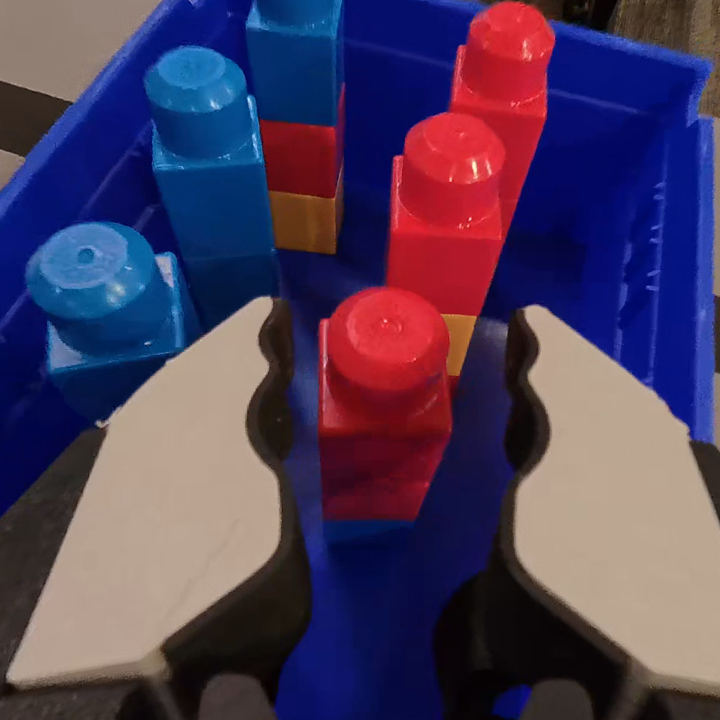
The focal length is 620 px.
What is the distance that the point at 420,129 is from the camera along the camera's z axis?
0.542 ft

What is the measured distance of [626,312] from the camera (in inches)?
9.24

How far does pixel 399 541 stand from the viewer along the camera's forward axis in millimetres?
234

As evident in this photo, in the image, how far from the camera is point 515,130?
0.204 metres

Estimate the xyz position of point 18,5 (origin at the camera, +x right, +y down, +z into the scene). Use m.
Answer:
(-0.212, -0.223, 0.407)

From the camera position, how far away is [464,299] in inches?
7.71

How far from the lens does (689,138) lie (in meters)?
0.231

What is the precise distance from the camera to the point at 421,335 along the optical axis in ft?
0.435

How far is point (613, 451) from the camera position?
0.086 m

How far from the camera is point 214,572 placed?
71 mm
